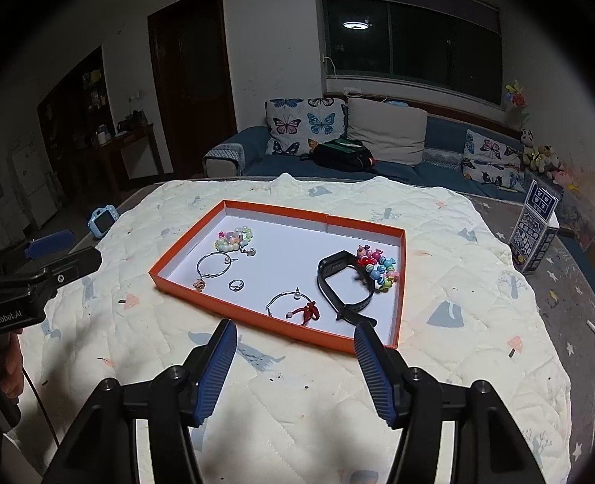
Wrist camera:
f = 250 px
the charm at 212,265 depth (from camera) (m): 0.32
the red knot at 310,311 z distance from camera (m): 0.25
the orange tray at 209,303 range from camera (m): 0.25
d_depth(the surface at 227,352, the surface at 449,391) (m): 0.04
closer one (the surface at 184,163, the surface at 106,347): surface at 106,347
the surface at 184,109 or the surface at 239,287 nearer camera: surface at 239,287
